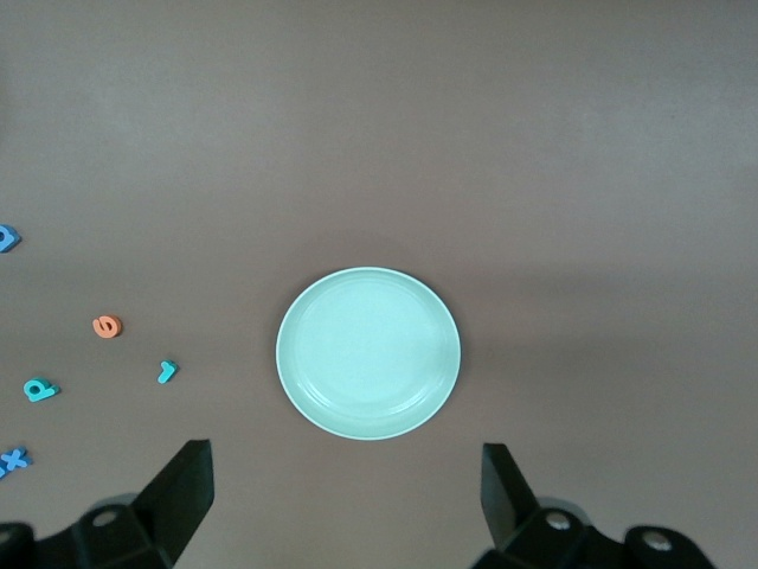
For my lab report, what is the width of the blue plate at (367, 343) in m? 0.20
How far is the blue plate at (367, 343) from where the picture was taken in m? 0.51
